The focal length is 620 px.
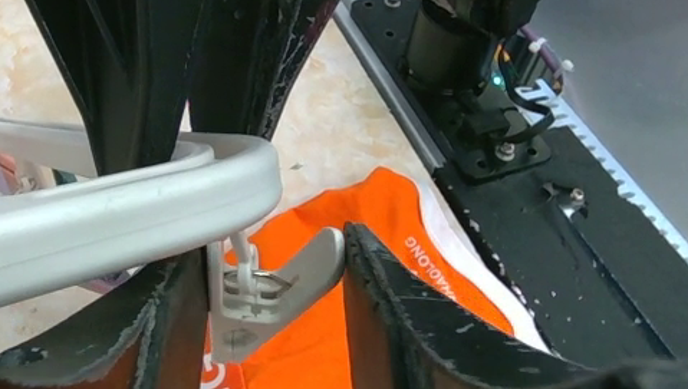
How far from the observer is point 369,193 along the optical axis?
0.376 metres

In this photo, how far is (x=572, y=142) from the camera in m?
0.461

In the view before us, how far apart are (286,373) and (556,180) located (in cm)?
23.3

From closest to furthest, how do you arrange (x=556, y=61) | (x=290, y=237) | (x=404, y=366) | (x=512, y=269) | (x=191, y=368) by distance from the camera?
1. (x=404, y=366)
2. (x=191, y=368)
3. (x=290, y=237)
4. (x=512, y=269)
5. (x=556, y=61)

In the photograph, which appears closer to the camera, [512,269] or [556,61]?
[512,269]

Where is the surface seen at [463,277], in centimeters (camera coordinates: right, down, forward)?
(6.7, 4.7, 37.0)

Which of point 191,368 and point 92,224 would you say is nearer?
point 92,224

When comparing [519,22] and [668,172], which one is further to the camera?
[668,172]

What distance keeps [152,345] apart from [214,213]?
25 millimetres

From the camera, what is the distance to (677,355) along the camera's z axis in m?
0.370

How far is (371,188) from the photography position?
0.378 meters

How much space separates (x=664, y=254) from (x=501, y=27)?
0.571ft

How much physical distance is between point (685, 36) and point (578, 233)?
0.266 metres

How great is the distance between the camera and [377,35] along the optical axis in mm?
497

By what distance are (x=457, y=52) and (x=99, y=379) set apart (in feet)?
1.320

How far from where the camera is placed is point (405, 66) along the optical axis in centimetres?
46.8

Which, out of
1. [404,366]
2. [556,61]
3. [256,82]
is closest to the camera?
[404,366]

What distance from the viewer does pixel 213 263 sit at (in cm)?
12.7

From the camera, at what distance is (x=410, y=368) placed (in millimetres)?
76

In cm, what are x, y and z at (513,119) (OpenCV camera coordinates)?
(11.9, -5.4, 45.6)

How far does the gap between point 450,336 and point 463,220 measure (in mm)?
334

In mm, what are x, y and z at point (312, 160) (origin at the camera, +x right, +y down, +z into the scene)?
(-23, -24, 420)

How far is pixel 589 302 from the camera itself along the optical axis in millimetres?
385
